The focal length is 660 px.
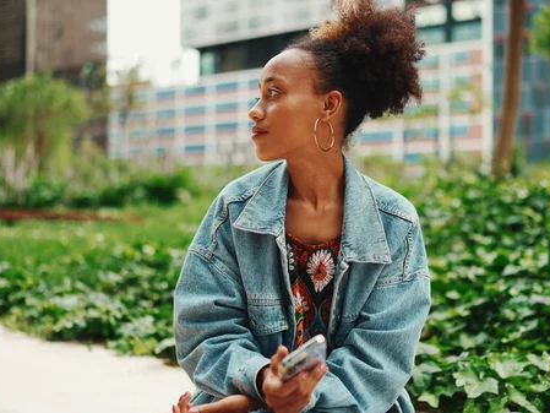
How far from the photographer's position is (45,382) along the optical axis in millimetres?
2823

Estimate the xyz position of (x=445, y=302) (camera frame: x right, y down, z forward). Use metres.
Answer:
(0.93, 0.52, 3.56)

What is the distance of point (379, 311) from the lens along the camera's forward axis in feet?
5.65

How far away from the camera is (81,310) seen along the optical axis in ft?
13.3

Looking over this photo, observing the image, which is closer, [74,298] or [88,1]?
[74,298]

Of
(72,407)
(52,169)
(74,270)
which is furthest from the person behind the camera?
(52,169)

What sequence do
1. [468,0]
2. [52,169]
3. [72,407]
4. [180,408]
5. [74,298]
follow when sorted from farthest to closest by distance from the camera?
[468,0]
[52,169]
[74,298]
[72,407]
[180,408]

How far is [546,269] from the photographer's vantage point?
3.61m

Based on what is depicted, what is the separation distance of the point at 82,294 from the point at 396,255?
3.15 meters

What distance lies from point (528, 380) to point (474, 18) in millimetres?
74908

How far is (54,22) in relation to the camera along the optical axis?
2067 centimetres

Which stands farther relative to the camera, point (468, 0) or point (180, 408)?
point (468, 0)

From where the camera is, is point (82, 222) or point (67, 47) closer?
point (82, 222)

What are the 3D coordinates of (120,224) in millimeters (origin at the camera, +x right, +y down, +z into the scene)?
(-2087, 249, 8967)

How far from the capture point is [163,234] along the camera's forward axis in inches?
250

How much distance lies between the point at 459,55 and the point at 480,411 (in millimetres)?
75485

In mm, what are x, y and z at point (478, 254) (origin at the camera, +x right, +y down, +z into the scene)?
(1326, 312, 4223)

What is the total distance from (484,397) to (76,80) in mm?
24047

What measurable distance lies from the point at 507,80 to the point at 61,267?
5.27 m

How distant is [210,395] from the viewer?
69.3 inches

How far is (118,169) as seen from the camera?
15.5m

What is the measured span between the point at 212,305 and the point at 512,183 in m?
5.07

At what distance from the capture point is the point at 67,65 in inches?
900
